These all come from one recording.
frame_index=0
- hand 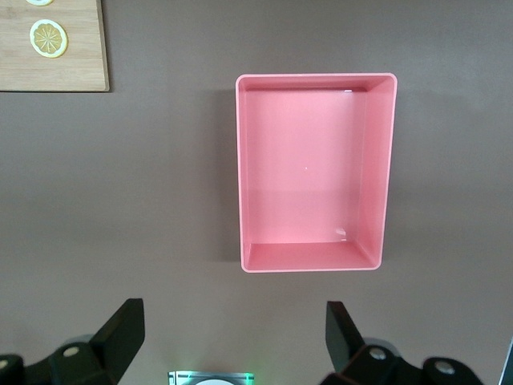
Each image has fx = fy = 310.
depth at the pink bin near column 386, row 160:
49 cm.
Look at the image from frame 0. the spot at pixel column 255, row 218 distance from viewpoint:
61 cm.
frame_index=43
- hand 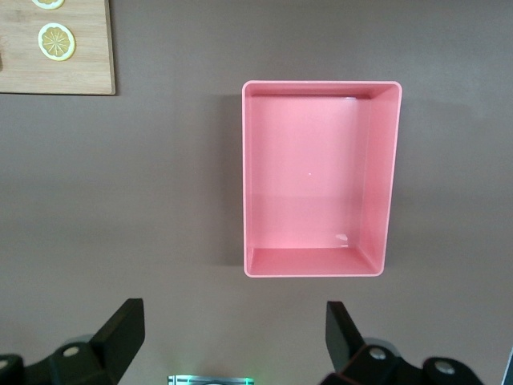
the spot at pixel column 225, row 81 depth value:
55 cm.
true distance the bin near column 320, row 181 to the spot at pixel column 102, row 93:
43 cm.
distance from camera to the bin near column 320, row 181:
60 cm.
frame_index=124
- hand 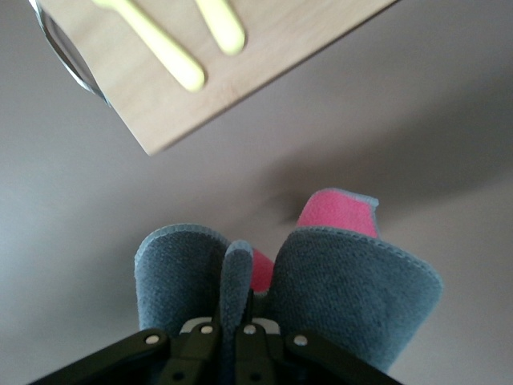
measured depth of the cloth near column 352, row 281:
14 cm.
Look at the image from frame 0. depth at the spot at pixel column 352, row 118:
57 cm.
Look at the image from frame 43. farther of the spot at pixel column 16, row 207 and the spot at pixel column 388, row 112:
The spot at pixel column 16, row 207.
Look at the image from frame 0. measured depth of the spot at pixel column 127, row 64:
54 cm.
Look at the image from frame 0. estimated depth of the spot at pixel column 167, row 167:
59 cm.
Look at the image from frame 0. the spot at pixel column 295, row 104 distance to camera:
56 cm.
